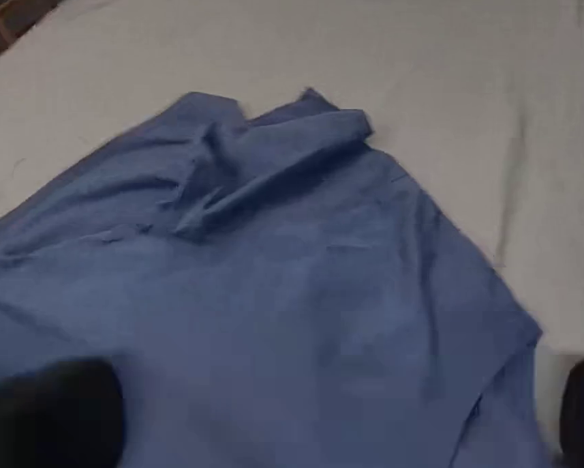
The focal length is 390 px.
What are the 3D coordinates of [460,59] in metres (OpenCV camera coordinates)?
(0.193, -0.199, 0.385)

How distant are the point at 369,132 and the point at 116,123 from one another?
1.090 ft

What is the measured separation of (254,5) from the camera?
1.905 feet

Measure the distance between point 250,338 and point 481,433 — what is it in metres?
0.163

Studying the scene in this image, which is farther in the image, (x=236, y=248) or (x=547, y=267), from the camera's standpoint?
(x=236, y=248)

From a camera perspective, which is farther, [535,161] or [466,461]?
[535,161]

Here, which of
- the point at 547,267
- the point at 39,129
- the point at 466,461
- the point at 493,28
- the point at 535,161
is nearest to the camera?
the point at 466,461

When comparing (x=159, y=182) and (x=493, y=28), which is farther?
(x=493, y=28)

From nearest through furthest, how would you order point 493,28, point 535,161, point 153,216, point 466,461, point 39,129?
point 466,461
point 535,161
point 153,216
point 493,28
point 39,129

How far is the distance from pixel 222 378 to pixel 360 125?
9.50 inches

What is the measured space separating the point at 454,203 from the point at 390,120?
4.53 inches

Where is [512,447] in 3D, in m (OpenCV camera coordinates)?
(0.125, 0.133, 0.186)

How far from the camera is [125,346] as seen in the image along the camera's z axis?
0.284 meters

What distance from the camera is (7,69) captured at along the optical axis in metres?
0.785

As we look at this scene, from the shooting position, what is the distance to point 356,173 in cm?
32.5

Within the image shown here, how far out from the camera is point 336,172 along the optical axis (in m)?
0.331

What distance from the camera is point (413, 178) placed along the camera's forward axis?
311 mm

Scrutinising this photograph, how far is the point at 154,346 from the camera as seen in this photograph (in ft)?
0.917

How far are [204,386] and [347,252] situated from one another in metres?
0.141

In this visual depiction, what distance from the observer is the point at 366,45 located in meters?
0.438

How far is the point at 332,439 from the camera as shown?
21.7 cm

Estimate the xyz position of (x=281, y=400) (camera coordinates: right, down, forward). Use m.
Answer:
(-0.009, 0.107, 0.237)

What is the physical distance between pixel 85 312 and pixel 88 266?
49 mm
